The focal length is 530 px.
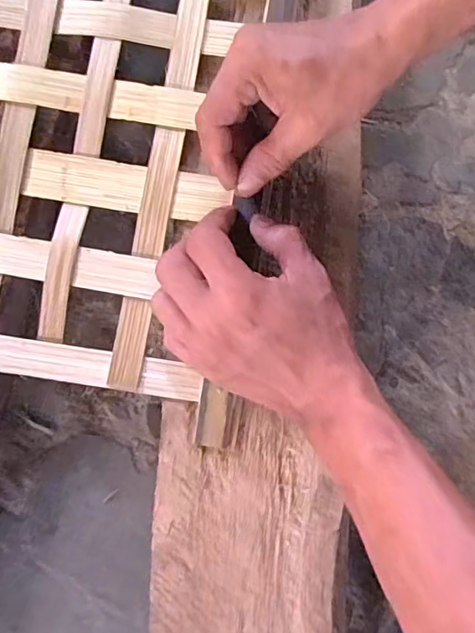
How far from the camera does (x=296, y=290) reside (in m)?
0.290

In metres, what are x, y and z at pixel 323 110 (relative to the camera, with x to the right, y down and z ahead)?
(0.045, -0.109, 0.261)

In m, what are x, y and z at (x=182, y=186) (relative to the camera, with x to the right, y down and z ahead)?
(-0.036, -0.086, 0.336)

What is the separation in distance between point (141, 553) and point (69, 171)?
0.855 feet

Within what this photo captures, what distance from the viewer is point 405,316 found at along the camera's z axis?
391 mm

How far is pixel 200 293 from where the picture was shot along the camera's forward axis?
286mm

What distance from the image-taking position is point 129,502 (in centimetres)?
39.9

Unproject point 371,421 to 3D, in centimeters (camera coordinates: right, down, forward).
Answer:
(6.6, 4.8, 26.9)

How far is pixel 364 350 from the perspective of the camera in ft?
1.282

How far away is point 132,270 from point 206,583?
0.185m

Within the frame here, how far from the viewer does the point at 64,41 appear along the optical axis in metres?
0.338

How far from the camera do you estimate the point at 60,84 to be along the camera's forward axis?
0.331 metres

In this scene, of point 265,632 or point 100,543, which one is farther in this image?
point 100,543

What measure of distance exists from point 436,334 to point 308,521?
6.14 inches

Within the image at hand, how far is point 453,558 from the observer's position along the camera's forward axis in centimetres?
23.4

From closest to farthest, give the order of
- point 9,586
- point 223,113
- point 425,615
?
point 425,615 < point 223,113 < point 9,586

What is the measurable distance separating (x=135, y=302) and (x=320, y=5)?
24.1 centimetres

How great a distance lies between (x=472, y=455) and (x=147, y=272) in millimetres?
263

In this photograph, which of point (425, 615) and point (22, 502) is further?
point (22, 502)

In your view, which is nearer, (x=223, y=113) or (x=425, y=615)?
(x=425, y=615)

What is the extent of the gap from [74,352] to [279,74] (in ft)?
0.679

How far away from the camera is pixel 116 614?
39.8 centimetres

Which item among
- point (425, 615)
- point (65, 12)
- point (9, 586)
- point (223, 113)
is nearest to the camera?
point (425, 615)
